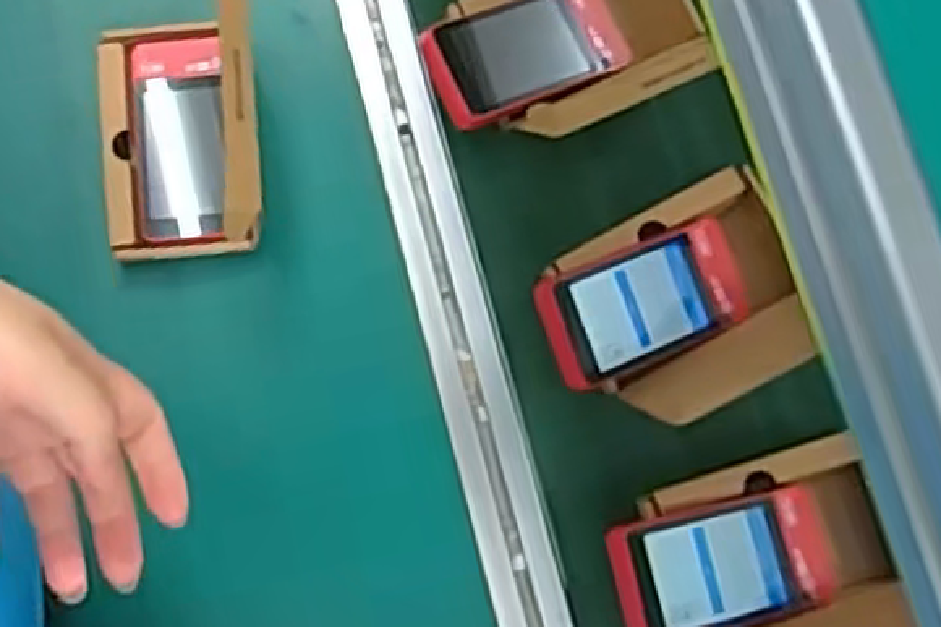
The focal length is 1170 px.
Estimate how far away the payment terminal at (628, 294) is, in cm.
65.4
